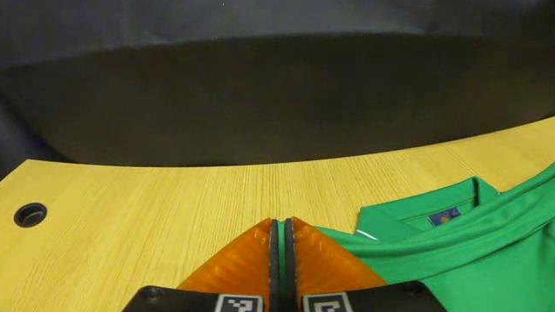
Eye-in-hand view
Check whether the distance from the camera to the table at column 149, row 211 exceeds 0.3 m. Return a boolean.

False

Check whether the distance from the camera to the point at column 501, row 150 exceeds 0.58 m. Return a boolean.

False

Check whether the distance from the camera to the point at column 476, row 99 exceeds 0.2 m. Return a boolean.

True

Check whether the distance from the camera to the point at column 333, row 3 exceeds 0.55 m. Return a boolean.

False

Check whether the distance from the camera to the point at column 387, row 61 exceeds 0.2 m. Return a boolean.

True

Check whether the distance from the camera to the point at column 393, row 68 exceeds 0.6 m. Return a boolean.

False

